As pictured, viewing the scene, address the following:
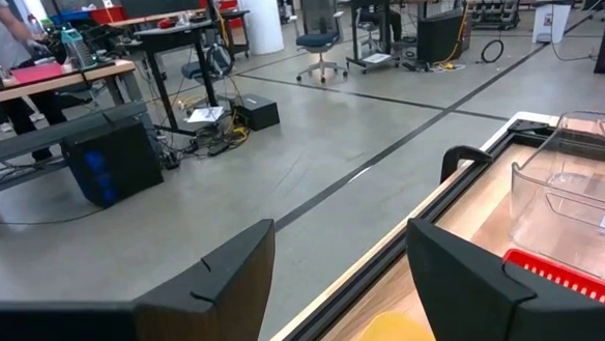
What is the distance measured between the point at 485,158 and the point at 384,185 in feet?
5.027

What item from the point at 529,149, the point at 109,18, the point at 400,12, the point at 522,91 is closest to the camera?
the point at 529,149

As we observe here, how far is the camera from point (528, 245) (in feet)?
1.371

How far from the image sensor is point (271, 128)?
3.144 metres

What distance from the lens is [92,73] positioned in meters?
2.201

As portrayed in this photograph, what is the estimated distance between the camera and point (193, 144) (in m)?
2.958

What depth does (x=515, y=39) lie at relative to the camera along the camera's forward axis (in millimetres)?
4905

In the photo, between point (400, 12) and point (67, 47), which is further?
point (400, 12)

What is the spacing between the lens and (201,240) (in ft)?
6.082

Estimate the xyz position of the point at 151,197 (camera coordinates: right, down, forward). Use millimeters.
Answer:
(-1036, 186, 2334)

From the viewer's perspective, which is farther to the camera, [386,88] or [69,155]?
[386,88]

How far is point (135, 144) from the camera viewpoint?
2282 mm

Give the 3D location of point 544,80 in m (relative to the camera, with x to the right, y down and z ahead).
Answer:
(2.503, -0.932, 3.362)

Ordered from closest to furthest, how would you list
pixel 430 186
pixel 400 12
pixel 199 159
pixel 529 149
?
pixel 529 149 < pixel 430 186 < pixel 199 159 < pixel 400 12

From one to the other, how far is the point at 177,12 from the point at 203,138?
1048 millimetres

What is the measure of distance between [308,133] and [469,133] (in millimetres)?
1306

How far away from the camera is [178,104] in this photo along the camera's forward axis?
3601 mm

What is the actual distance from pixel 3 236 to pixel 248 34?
4.659m

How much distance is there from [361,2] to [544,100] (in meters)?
2.336

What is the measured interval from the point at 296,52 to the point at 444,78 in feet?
9.233

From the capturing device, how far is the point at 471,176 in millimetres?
549

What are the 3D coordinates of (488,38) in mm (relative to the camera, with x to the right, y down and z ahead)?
(2880, -2036, 5069)
